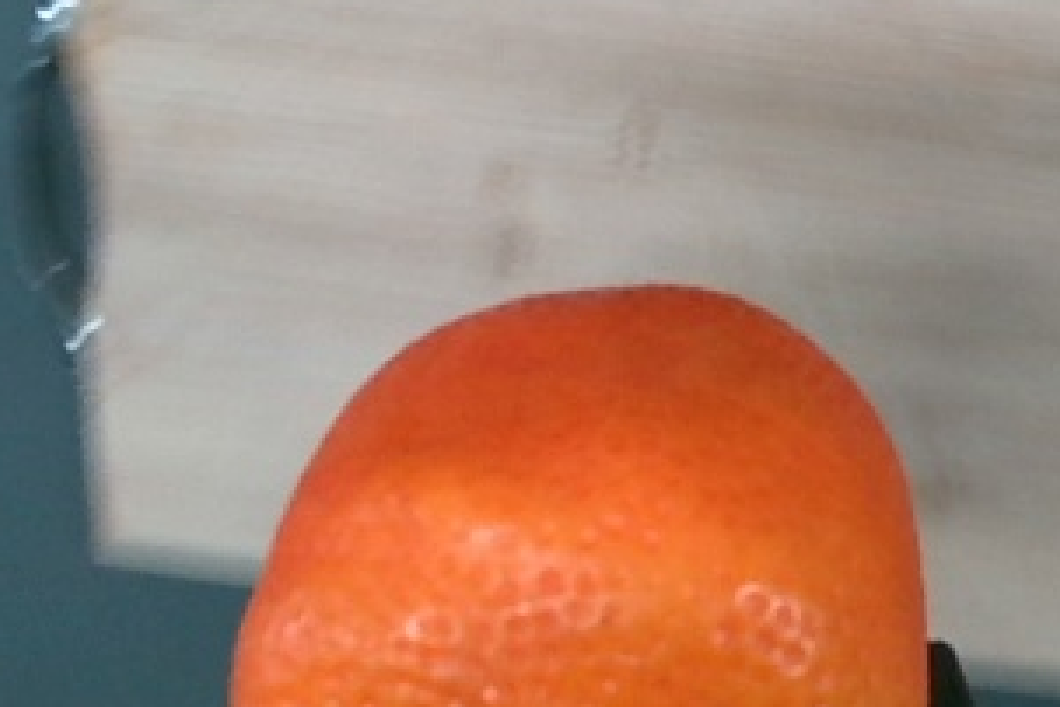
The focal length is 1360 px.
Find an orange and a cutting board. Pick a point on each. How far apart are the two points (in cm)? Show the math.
Orange: pixel (575, 680), depth ≈ 10.7 cm
Cutting board: pixel (435, 43), depth ≈ 34.5 cm
Gap in the image plane ≈ 10.4 cm
Depth gap = 34.5 - 10.7 = 23.8 cm
Total distance = sqrt(gap in the image plane^2 + depth gap^2) = sqrt(10.4^2 + 23.8^2) = 26.0 cm
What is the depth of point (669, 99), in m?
0.348
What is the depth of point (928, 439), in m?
0.386
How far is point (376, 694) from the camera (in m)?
0.109
